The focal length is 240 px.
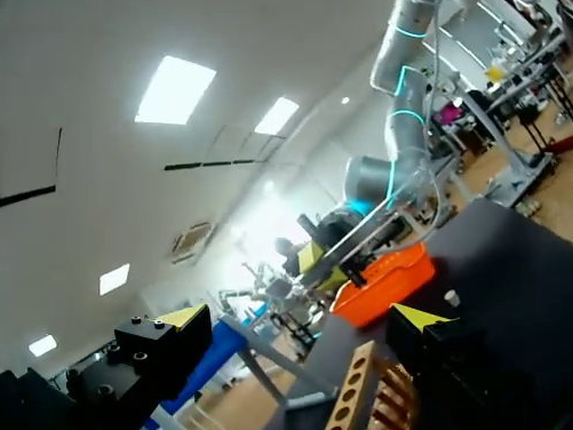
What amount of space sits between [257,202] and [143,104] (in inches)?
160.49

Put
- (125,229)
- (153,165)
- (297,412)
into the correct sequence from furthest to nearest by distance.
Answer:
(125,229) > (153,165) > (297,412)

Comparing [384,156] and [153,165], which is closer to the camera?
[153,165]

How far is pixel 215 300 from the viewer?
16.455 ft

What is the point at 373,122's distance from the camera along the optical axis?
481.4 cm

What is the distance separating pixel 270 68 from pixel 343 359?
2.706 metres

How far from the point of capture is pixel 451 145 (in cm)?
376.2

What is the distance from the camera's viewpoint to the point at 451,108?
12.776ft

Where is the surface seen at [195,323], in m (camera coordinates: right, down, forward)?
(-0.038, 0.044, 0.088)

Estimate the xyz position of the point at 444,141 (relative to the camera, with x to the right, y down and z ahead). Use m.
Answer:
(3.038, -1.455, 3.839)

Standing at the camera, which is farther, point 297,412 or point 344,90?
point 344,90

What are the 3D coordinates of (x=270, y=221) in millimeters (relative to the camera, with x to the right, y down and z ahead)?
(-406, 161, 6182)

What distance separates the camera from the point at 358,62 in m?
3.329

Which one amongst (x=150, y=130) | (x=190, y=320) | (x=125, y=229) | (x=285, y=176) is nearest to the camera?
(x=190, y=320)

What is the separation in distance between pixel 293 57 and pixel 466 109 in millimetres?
3874

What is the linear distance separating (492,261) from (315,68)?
3297 millimetres

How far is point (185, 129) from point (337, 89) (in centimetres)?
265.8

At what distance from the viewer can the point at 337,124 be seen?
16.492 ft

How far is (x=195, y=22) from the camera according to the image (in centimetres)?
127.7

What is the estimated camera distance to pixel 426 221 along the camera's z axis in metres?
3.127

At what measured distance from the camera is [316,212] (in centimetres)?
569.6

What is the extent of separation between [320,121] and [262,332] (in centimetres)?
453.3

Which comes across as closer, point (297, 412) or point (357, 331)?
point (297, 412)
